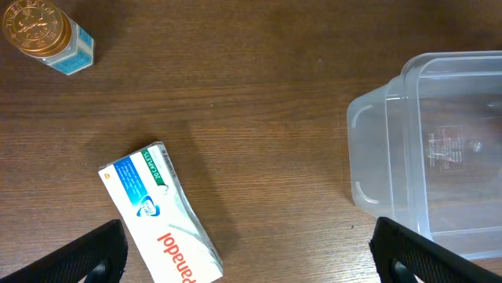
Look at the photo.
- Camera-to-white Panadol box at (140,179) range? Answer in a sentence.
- From the lens, the white Panadol box is about 19.2cm away.
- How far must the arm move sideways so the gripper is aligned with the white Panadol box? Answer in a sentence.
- Seen from the wrist camera, the white Panadol box is offset from the fingertips by 8.4cm to the left.
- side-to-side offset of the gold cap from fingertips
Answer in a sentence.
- The left/right displacement of the gold cap relative to the tool tip is 14.8cm to the left.
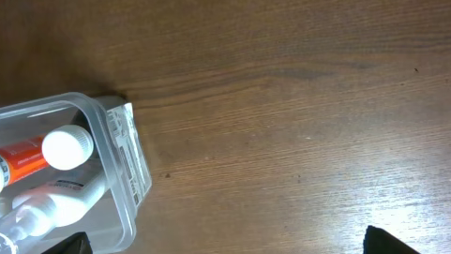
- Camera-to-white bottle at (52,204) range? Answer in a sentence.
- From the lens, the white bottle at (52,204) is about 23.6cm away.
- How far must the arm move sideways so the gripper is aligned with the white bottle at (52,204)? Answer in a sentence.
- Seen from the wrist camera, the white bottle at (52,204) is offset from the fingertips by 12.8cm to the left.
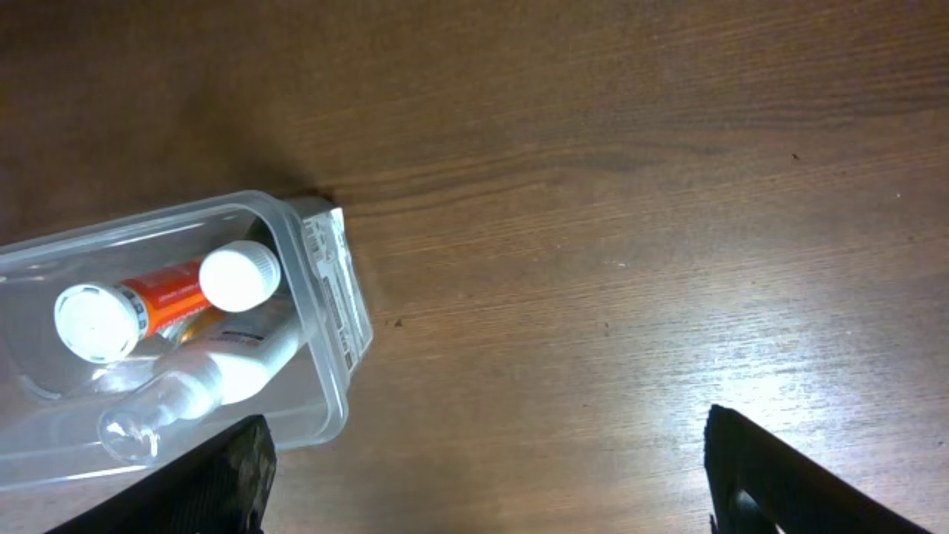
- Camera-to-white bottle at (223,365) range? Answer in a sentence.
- From the lens, the white bottle at (223,365) is about 24.1cm away.
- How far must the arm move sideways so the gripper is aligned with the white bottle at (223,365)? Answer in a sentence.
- Seen from the wrist camera, the white bottle at (223,365) is offset from the fingertips by 12.5cm to the left.
